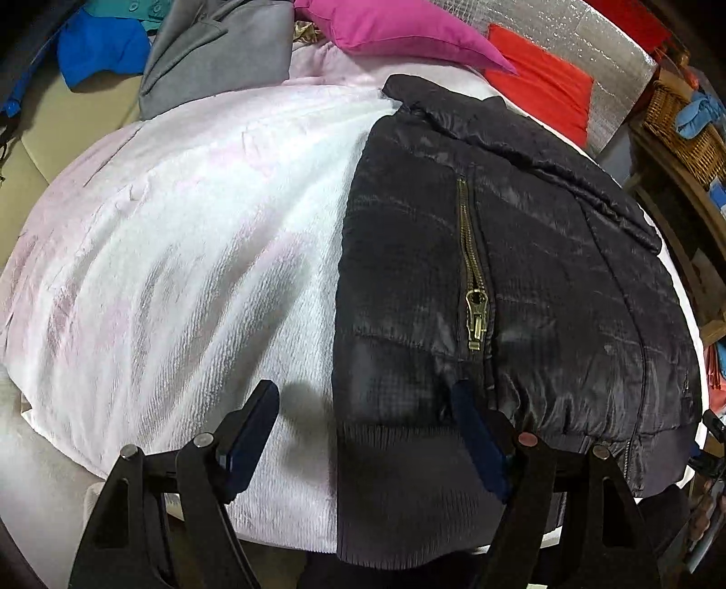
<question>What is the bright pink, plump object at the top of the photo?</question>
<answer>A pink cushion</answer>
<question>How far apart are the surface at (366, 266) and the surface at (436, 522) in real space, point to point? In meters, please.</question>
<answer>~0.12 metres</answer>
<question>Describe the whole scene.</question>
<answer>A dark padded garment with a brass-coloured zip is spread out on a white, fuzzy cloth with faint pink patches. Cushions and folded fabric sit along the far edge, and a wicker basket is off to the right. Black gripper fingers reach in from the bottom of the view.</answer>
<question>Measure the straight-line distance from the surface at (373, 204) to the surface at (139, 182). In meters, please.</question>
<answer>~0.19 metres</answer>
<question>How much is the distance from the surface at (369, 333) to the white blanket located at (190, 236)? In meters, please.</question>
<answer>~0.12 metres</answer>
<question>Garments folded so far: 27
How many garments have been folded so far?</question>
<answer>So far, 27 garments have been folded.</answer>
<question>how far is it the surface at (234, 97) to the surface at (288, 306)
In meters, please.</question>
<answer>~0.38 metres</answer>
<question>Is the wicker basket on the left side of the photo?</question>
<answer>No, the wicker basket is on the right side.</answer>
